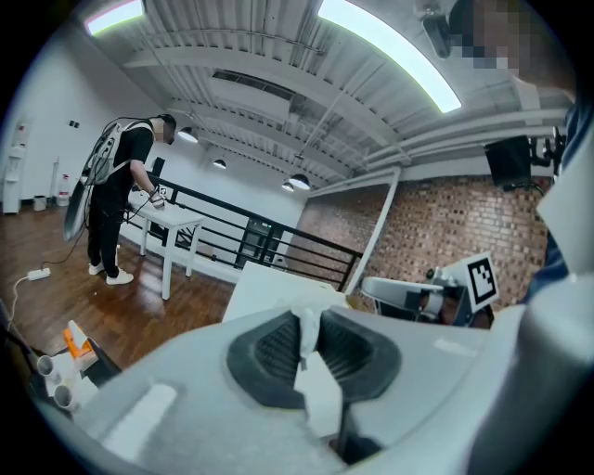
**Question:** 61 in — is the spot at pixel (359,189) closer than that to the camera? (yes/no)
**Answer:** No.

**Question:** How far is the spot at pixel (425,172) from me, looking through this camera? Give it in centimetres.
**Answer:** 143.9 cm.

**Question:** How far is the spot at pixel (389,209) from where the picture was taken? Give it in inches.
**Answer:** 74.3 in.

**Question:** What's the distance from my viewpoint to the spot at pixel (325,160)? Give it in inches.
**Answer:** 118.7 in.

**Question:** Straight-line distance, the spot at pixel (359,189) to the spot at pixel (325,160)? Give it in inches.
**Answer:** 41.8 in.

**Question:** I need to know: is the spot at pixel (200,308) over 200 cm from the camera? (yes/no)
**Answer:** No.

